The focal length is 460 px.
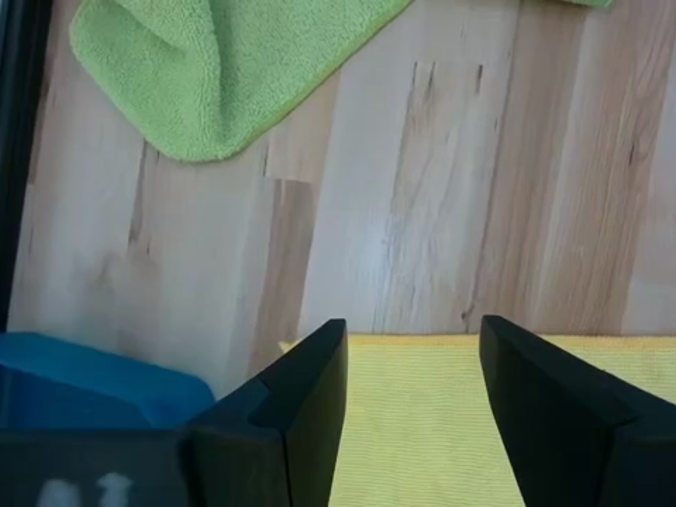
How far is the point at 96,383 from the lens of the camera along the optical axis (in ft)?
0.85

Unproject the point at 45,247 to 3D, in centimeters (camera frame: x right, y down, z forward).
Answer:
(-20.8, -0.4, 33.8)

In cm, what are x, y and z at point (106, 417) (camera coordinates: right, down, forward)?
(-15.6, 11.1, 31.7)

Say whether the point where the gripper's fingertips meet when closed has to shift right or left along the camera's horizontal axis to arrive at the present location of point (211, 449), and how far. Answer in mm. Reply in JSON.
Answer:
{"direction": "left", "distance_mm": 28}

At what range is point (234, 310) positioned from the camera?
29.1 centimetres

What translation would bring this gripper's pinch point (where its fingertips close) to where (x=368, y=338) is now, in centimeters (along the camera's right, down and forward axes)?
(0.0, 2.9, 15.4)

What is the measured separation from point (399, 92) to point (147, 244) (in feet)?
0.62

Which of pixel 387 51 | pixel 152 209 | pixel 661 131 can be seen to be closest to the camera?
pixel 661 131

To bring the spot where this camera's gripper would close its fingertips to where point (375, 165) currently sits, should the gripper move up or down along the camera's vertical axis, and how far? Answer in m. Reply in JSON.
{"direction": "up", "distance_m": 0.072}

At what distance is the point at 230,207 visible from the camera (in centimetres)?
29.4

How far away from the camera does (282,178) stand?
0.930 feet

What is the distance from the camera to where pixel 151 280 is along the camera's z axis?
310 mm

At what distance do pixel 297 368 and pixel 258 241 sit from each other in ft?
0.71

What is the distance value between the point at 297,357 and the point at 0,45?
1.259 feet

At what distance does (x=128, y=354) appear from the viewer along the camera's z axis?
0.31m

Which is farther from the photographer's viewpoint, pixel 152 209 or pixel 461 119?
pixel 152 209

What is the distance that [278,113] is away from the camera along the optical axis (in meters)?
0.28

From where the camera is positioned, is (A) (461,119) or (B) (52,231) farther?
(B) (52,231)

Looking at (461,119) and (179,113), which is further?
(179,113)

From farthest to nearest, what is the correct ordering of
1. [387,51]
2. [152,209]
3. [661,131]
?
[152,209] > [387,51] > [661,131]

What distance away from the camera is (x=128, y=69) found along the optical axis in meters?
0.31

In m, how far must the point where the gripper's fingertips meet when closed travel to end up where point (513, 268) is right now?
0.15

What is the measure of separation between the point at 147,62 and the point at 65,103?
8.0 centimetres

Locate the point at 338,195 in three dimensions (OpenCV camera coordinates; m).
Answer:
(0.001, -0.035, 0.272)

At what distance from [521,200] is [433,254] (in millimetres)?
56

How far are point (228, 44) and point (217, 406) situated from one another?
0.927ft

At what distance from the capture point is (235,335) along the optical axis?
0.951 feet
